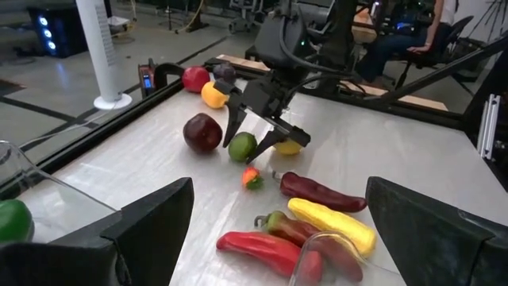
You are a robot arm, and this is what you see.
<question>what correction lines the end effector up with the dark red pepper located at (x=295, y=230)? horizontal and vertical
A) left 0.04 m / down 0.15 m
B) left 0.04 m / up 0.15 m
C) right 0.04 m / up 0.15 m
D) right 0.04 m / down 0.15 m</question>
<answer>D</answer>
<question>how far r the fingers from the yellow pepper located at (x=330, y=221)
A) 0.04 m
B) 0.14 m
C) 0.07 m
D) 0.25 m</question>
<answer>D</answer>
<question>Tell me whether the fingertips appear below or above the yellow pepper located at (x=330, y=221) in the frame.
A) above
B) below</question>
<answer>A</answer>
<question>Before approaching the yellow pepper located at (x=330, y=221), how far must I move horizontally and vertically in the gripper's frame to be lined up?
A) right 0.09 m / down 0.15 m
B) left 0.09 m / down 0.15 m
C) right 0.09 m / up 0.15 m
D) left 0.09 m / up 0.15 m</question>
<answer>A</answer>
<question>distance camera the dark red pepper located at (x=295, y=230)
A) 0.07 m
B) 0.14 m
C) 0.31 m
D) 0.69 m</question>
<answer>C</answer>
